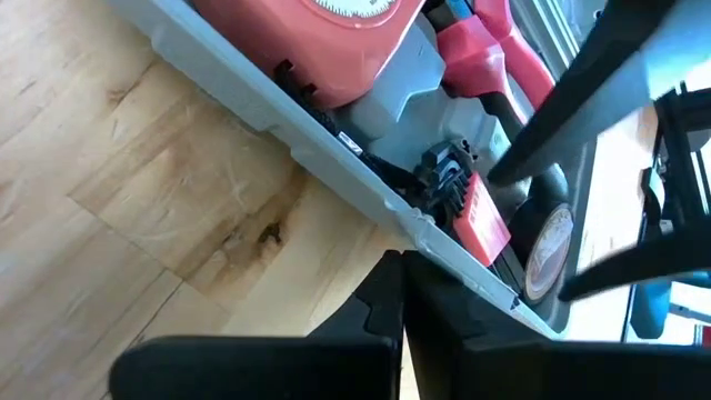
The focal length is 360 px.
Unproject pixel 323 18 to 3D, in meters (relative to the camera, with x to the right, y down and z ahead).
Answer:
(-0.008, -0.042, 0.082)

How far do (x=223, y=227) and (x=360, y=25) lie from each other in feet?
0.20

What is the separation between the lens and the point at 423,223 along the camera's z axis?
8.9cm

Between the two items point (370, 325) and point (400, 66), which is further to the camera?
point (400, 66)

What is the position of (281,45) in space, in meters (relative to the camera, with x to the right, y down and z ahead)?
(-0.017, -0.035, 0.079)

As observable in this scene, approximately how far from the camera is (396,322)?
62 millimetres

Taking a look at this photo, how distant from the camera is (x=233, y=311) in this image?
0.297 ft

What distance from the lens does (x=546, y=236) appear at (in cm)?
14.7

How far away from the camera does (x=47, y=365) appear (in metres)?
0.07

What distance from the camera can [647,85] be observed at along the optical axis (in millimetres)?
90

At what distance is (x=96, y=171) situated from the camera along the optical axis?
0.07 meters

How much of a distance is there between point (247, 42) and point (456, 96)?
0.08 meters

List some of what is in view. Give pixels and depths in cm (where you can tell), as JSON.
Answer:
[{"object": "red tape measure", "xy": [356, 13]}, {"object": "small red block", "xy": [481, 217], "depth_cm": 11.5}]

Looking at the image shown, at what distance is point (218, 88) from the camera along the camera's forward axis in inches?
2.89

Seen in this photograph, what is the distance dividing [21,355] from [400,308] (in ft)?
0.23

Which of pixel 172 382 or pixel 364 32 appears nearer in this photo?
pixel 172 382

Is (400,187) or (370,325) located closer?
(370,325)

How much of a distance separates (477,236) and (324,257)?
0.05m
